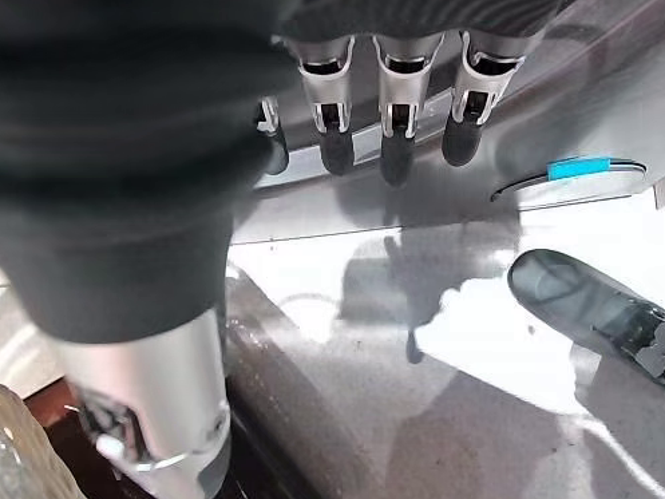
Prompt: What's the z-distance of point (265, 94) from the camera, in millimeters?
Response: 61 millimeters

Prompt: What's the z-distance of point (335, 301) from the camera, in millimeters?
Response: 525 millimeters

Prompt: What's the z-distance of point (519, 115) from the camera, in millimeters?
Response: 203 millimeters

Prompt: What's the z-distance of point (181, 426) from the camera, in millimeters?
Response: 78 millimeters

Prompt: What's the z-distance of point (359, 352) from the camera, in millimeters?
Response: 504 millimeters

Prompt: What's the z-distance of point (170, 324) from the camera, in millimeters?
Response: 67 millimeters

